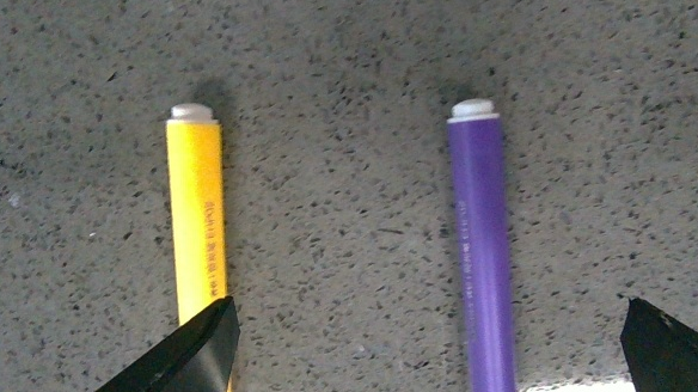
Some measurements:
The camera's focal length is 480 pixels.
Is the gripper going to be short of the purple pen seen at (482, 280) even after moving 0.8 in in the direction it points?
Yes
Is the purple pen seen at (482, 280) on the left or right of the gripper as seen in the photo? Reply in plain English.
Right for the purple pen seen at (482, 280).
